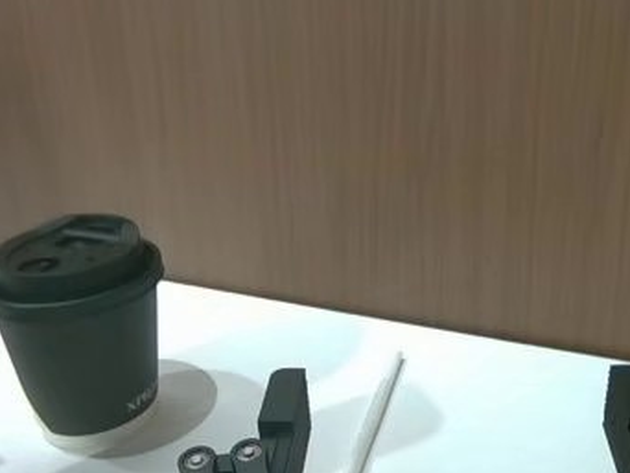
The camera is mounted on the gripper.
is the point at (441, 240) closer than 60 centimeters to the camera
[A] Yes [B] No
A
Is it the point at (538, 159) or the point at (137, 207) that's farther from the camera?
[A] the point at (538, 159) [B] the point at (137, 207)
B
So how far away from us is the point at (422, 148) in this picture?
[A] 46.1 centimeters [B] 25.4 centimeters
A
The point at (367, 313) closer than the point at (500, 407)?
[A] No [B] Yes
A
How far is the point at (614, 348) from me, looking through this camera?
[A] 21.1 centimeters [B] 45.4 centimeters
B
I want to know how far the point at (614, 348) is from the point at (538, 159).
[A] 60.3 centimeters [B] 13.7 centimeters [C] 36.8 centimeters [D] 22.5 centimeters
B
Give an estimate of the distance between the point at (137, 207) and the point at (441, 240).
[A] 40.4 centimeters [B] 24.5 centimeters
B
